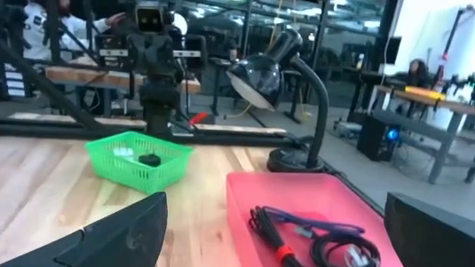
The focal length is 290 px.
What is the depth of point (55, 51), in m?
1.692
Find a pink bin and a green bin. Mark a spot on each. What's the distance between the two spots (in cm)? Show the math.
Pink bin: at (311, 195), depth ≈ 49.2 cm
Green bin: at (121, 168), depth ≈ 48.5 cm
Offset in the image plane ≈ 32.4 cm
Depth offset = 49.2 - 48.5 = 0.7 cm
Distance = √(offset in the image plane² + depth offset²) = √(32.4² + 0.7²) = 32.4 cm
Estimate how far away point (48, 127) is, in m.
0.645
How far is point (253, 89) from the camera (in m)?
0.563
